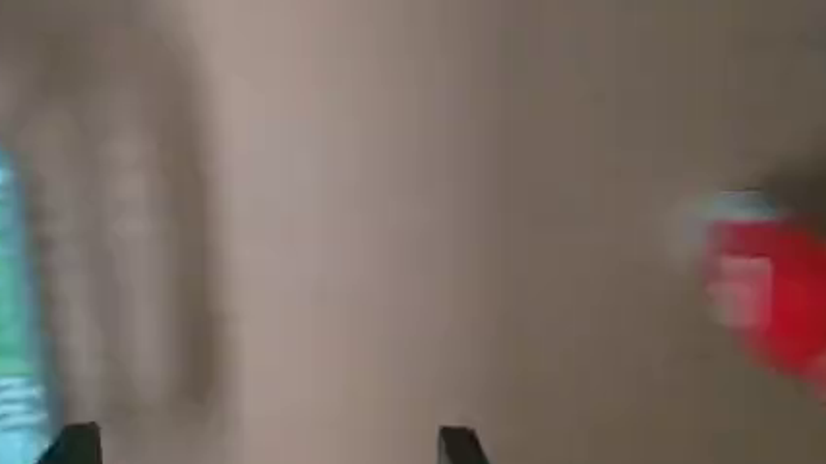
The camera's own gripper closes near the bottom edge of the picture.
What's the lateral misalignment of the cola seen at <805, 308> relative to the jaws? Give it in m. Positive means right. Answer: 0.184
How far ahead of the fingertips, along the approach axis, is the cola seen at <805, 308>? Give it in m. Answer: 0.112
